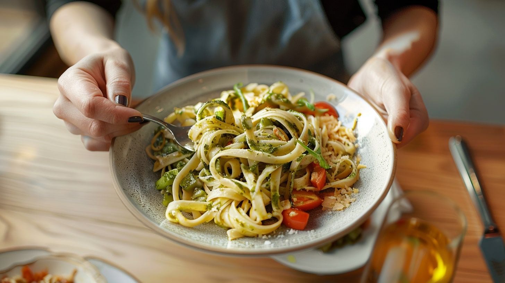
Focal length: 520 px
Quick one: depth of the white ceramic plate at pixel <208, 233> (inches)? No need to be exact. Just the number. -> 17
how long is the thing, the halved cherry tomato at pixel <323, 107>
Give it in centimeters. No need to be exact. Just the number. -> 3
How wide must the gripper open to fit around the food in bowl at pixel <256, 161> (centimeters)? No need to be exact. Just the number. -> 18
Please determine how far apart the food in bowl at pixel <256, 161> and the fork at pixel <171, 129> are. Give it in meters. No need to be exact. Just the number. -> 0.09
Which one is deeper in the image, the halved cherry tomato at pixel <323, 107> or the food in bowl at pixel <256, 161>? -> halved cherry tomato
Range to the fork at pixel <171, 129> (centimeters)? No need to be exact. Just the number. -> 50
